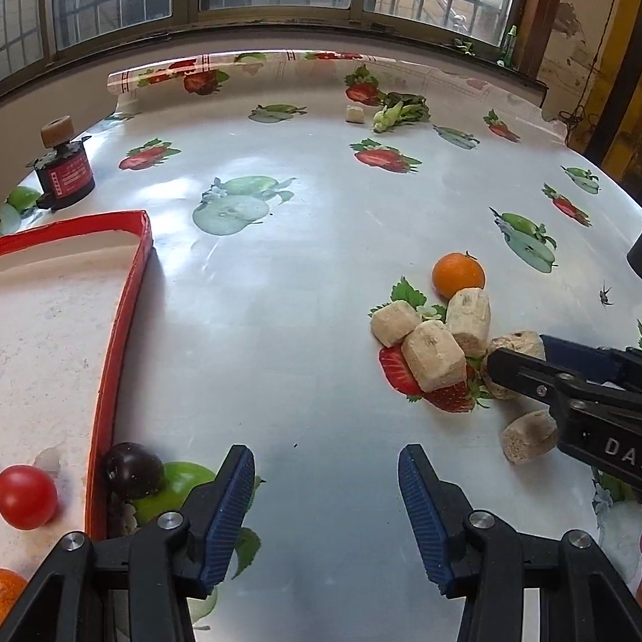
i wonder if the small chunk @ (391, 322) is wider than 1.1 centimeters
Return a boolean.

True

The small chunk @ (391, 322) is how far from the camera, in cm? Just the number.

17.8

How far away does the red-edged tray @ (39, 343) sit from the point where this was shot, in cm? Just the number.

16.5

